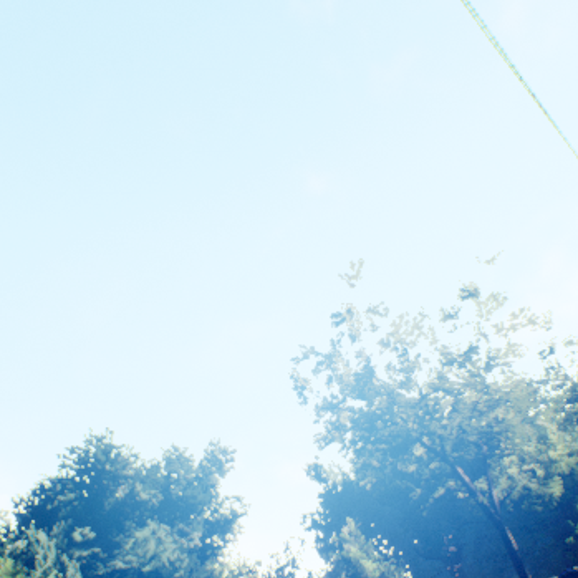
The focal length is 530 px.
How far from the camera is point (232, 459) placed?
5619 centimetres

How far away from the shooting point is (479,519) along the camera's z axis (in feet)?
239

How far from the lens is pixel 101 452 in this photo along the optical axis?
174ft

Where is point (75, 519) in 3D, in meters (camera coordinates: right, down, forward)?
(-21.51, 23.92, 51.01)

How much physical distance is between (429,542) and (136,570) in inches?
1712

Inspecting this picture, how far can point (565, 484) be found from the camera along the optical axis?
240 ft

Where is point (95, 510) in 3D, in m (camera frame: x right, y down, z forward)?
(-19.28, 22.82, 50.48)

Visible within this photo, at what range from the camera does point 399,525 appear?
234 feet

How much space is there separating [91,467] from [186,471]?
10.8 meters

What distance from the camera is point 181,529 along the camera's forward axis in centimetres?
4821

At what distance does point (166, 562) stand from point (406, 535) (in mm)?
42965

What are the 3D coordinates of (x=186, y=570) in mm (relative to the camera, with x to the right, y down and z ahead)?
(-8890, 24926, 42808)

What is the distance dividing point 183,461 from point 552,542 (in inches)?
2176

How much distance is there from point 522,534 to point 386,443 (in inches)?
2019

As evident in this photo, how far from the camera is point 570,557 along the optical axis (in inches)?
2617

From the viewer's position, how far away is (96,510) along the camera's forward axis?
1959 inches

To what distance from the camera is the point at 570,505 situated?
7015cm

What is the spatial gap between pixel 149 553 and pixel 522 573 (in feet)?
98.4
